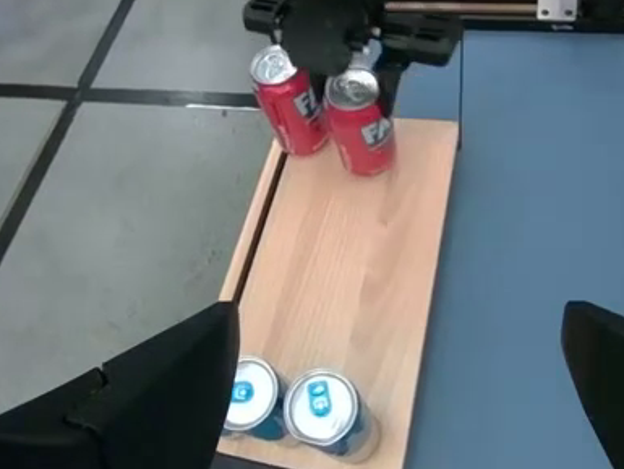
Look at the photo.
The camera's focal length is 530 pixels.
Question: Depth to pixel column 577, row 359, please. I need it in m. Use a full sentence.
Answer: In camera coordinates, pixel column 577, row 359 has a depth of 0.097 m.

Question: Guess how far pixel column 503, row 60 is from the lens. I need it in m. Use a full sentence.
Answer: The camera is separated from pixel column 503, row 60 by 0.685 m.

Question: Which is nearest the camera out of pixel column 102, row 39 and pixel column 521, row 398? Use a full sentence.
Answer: Between pixel column 102, row 39 and pixel column 521, row 398, the one more in the foreground is pixel column 521, row 398.

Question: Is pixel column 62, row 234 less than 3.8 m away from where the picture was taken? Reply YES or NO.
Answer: YES

